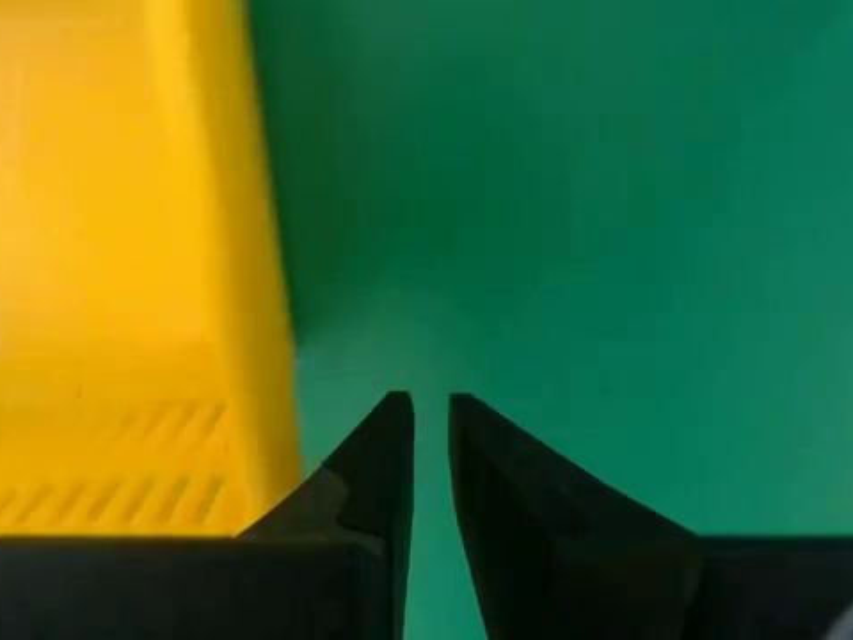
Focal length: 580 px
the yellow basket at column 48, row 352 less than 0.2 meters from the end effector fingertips yes
